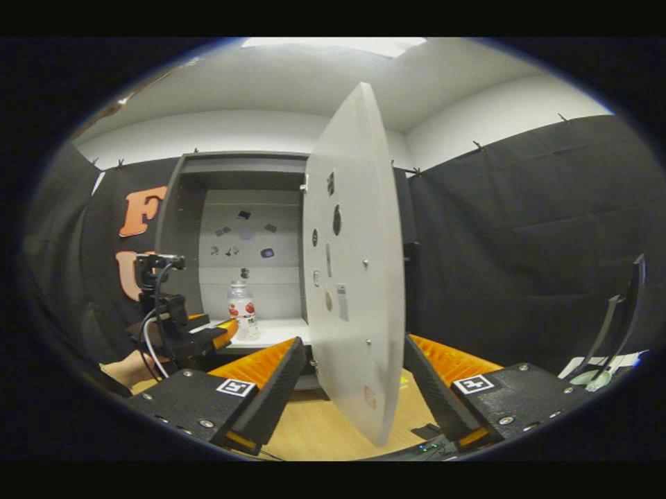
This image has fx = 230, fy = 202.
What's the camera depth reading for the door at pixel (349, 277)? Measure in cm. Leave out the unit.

24.4

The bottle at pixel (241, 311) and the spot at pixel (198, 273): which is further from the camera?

spot at pixel (198, 273)

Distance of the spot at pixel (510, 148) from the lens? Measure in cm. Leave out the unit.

70.7

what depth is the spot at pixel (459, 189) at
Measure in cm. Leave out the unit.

101.1

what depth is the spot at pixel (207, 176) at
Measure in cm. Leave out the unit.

64.9

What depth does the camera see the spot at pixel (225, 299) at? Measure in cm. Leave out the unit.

82.2

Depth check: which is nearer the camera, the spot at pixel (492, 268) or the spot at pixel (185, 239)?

spot at pixel (185, 239)

